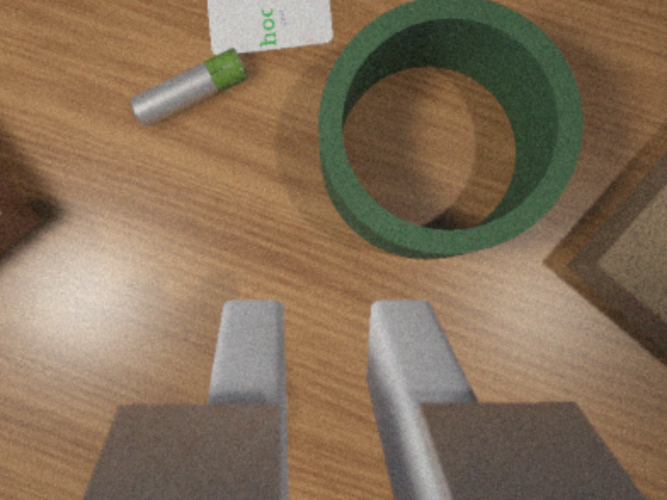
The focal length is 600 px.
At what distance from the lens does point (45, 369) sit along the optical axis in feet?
0.842

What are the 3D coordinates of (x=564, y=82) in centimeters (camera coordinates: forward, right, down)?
(21.7, 8.1, -5.9)

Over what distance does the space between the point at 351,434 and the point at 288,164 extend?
12.1cm

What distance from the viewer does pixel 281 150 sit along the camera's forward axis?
263mm

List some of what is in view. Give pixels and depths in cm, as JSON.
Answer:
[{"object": "battery", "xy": [188, 87], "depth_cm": 25.0}]

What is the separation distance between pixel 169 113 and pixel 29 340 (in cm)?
11.9

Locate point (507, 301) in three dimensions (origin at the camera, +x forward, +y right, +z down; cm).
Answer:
(26.1, 7.4, 2.2)

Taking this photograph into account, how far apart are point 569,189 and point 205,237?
0.159 meters

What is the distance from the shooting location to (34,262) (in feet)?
0.850

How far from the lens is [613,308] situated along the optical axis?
0.856 ft

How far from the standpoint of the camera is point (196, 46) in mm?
265

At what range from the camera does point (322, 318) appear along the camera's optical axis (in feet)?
0.851

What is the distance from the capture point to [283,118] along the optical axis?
0.264 meters

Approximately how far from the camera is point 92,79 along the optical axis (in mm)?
264
